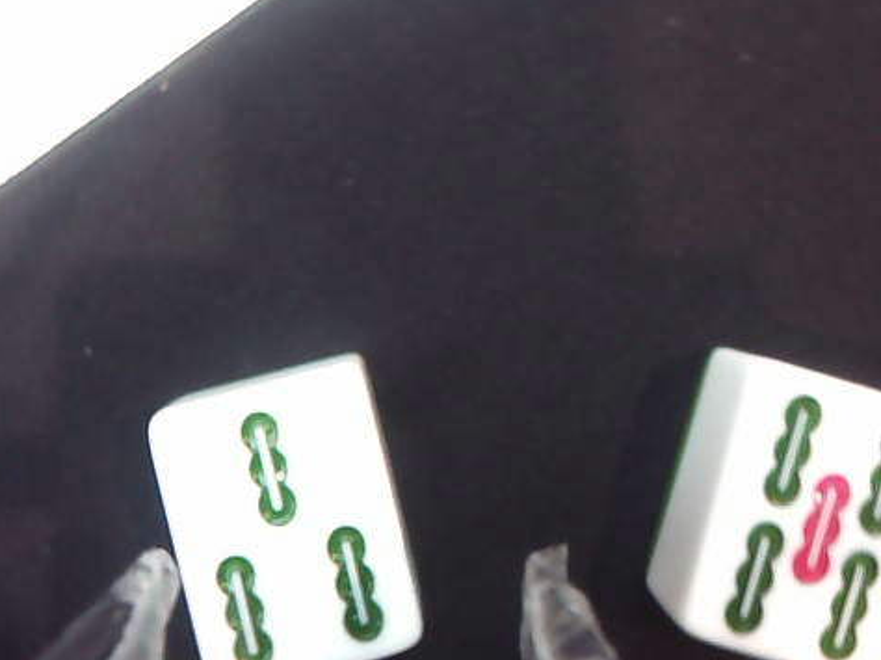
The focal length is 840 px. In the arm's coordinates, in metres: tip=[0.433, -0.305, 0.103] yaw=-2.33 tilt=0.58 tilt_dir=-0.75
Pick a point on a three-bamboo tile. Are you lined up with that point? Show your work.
Three-bamboo tile: pixel (285, 519)
Where the gripper would land: (360, 534)
Gap right in the picture ≈ -0.011 m
Gap up in the picture ≈ 0.002 m
Picture right, in the arm's axes = (cos(yaw), sin(yaw)) = (cos(-2.33), sin(-2.33)) = (-0.688, -0.725)
Picture up, in the arm's axes = (-sin(yaw), cos(yaw)) = (0.725, -0.688)
Move = gap right × picture right + gap up × picture up = -0.011 × (-0.688, -0.725) + 0.002 × (0.725, -0.688) = (0.009, 0.007) m
New position = tip + move = (0.433, -0.305) + (0.009, 0.007) = (0.442, -0.298) m
Length of the move = √(0.009² + 0.007²) = 0.011 m
Lined up (within 0.02 m)? 0.011 < 0.02, so yes
